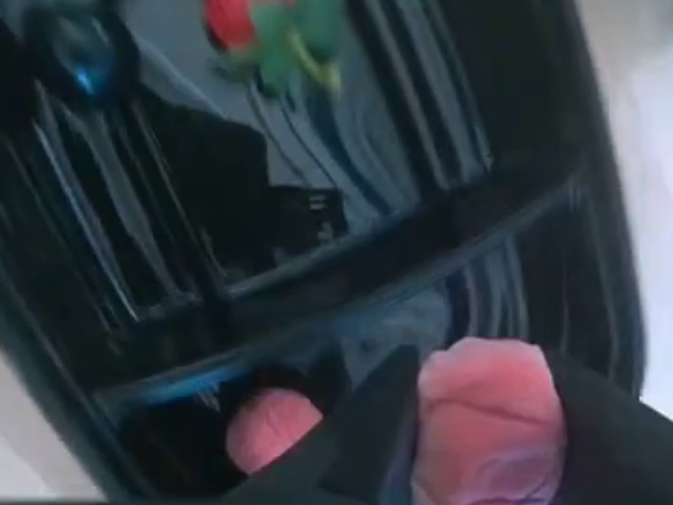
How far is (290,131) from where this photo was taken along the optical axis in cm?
18.9

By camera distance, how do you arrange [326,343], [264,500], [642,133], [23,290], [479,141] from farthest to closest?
[642,133], [479,141], [326,343], [23,290], [264,500]

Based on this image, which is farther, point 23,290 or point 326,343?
point 326,343

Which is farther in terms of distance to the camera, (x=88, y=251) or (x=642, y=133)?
(x=642, y=133)

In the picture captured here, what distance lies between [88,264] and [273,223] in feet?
0.17

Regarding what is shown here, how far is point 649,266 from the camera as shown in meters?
0.23

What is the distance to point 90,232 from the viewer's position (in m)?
0.18

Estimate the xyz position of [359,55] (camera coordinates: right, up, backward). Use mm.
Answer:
(8, 59, -188)

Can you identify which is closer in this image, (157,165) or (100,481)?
(100,481)

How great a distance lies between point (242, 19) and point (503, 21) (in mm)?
72

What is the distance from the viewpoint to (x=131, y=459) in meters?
0.16

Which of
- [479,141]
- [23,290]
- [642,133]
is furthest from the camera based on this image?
[642,133]

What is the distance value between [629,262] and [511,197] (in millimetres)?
41

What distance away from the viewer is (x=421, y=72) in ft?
0.62

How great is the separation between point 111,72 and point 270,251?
6.4 centimetres

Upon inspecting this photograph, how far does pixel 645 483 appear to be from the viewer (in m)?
0.06

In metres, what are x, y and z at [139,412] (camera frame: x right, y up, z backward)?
(-0.050, -0.041, -0.164)

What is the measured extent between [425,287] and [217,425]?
75 millimetres

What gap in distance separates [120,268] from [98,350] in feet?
0.09

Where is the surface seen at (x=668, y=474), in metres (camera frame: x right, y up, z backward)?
(0.034, -0.023, -0.057)

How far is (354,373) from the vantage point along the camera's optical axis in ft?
0.63

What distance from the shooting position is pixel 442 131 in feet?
0.64

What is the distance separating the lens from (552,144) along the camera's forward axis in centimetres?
17.0
